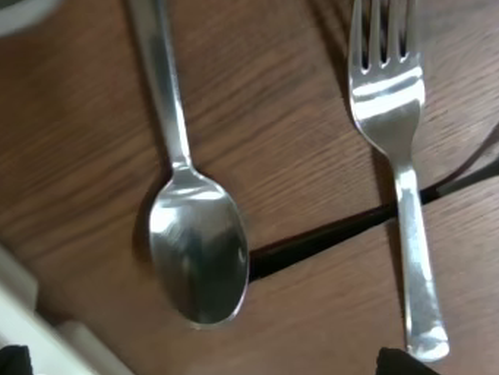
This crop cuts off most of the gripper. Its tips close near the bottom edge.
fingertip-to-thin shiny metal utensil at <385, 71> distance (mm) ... 131
